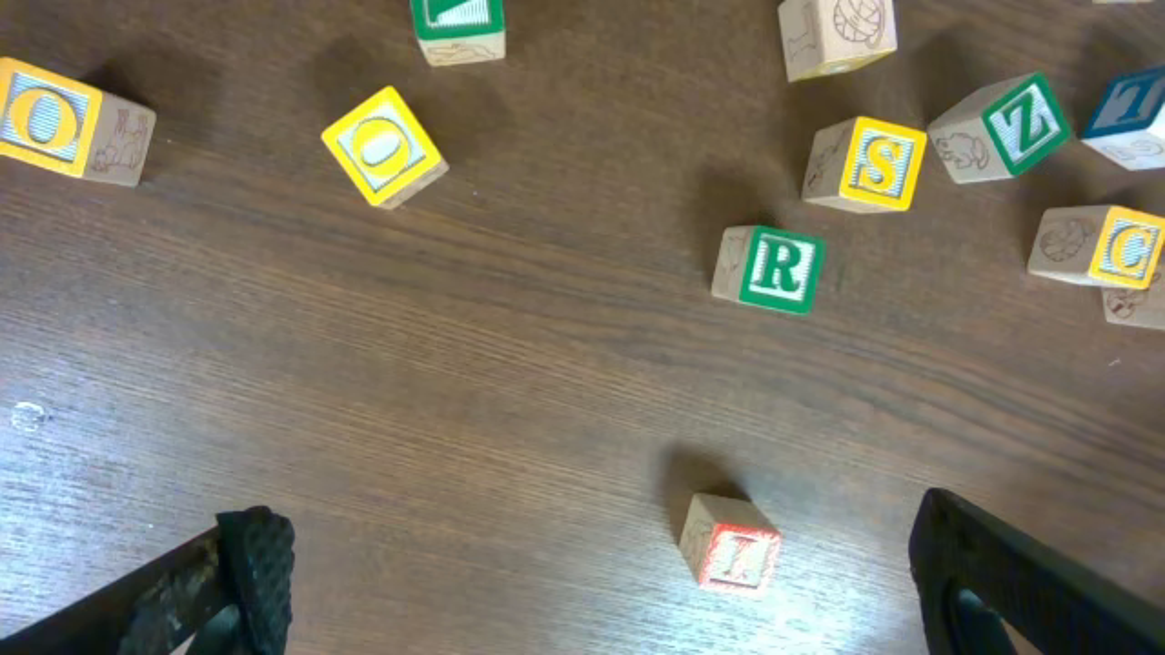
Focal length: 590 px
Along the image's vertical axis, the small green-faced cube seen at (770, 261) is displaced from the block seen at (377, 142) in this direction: down.
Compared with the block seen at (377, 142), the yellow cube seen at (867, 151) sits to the right in the photo.
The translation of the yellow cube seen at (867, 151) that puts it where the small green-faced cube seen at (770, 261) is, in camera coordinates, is 37 mm left, 42 mm down and 1 mm forward.
